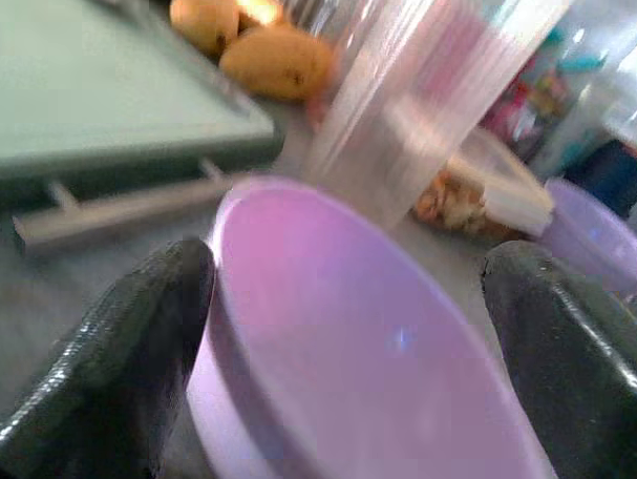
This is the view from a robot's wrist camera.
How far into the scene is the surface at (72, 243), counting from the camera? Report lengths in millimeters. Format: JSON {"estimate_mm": 172}
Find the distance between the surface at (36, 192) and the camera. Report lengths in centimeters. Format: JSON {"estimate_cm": 17.4}
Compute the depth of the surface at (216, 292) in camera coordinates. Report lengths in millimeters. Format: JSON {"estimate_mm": 98}
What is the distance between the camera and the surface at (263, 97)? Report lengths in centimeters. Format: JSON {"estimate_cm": 38.8}
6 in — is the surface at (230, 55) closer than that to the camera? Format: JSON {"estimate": false}
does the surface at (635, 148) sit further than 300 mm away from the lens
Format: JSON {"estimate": true}
